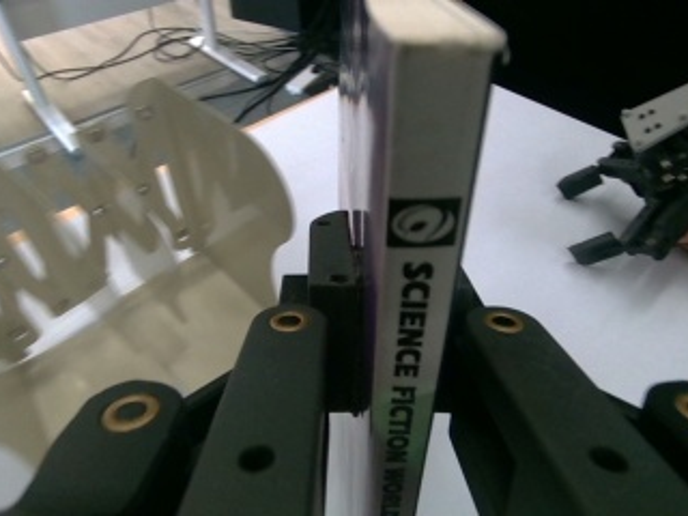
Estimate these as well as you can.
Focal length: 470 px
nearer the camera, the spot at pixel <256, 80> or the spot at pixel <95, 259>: spot at pixel <95, 259>
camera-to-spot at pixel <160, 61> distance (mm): 2088
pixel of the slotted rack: <56, 282>
